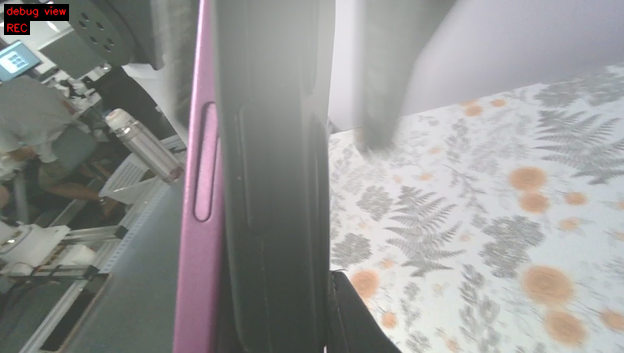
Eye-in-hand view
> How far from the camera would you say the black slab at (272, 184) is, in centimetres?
5.8cm
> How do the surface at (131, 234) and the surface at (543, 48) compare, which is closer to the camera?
the surface at (543, 48)
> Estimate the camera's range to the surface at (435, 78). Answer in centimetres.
59.8cm
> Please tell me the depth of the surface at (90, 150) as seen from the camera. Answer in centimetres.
225.3cm
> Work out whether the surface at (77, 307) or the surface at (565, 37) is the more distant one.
the surface at (77, 307)
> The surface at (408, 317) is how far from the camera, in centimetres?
35.4cm
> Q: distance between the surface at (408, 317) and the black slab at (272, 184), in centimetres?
35.3cm
